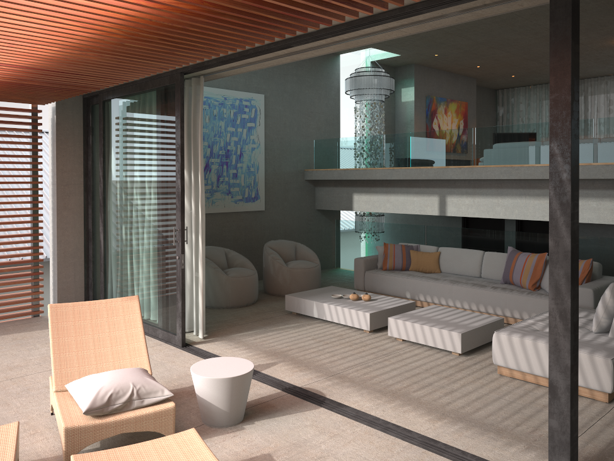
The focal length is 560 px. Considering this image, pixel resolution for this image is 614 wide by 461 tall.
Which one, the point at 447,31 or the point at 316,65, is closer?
the point at 447,31

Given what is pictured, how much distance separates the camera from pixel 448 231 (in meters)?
9.32

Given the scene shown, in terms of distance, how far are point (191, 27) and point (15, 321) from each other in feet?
17.4

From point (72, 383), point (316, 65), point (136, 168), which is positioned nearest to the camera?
point (72, 383)

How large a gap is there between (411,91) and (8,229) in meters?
8.43

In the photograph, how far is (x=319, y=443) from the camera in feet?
12.8

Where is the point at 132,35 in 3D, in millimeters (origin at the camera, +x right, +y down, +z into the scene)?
(-1191, -1329, 3706)

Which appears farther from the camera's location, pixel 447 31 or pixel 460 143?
pixel 447 31

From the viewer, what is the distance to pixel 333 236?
1123 cm

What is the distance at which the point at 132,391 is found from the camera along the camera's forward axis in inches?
149

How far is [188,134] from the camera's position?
6.32 meters

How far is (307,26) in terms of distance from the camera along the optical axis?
3.48 meters

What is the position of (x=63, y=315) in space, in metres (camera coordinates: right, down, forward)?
(-1.90, 0.66, 4.39)

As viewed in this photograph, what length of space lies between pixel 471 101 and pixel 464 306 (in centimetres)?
793

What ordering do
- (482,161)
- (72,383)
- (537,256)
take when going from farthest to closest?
1. (482,161)
2. (537,256)
3. (72,383)

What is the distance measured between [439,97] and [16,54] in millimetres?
10093

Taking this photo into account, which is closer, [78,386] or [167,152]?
[78,386]

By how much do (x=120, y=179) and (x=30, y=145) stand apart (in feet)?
4.80

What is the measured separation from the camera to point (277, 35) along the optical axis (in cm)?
373

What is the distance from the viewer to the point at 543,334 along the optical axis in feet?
16.4

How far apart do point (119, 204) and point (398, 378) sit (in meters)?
4.00

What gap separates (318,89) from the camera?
35.0 feet

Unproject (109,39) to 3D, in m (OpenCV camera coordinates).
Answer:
(-1.39, -1.34, 3.82)
